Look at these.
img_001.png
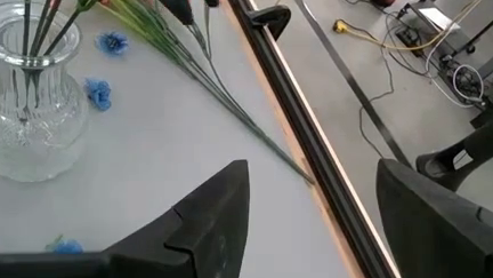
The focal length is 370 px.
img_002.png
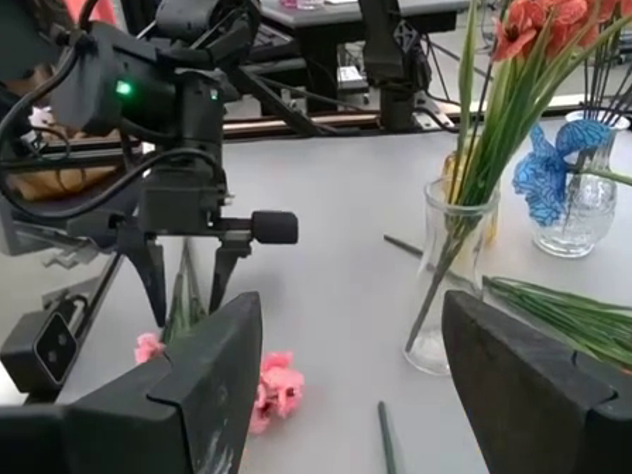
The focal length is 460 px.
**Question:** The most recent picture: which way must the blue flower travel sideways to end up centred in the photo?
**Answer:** left

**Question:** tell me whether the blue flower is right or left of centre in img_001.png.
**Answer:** left

